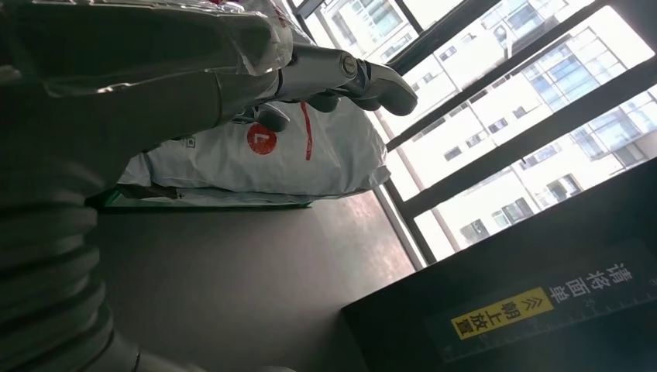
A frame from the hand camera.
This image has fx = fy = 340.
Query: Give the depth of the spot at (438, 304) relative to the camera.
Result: Approximately 0.32 metres
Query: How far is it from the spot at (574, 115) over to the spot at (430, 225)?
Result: Approximately 1.33 metres
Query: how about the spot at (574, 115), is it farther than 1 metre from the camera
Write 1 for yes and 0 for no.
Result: 1
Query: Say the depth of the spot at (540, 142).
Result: Approximately 2.50 metres
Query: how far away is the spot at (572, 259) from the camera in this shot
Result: Approximately 0.27 metres
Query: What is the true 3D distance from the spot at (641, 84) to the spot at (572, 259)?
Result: Approximately 2.79 metres
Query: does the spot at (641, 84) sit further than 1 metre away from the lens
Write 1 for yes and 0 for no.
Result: 1
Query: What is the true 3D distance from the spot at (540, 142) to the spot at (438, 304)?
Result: Approximately 2.67 metres
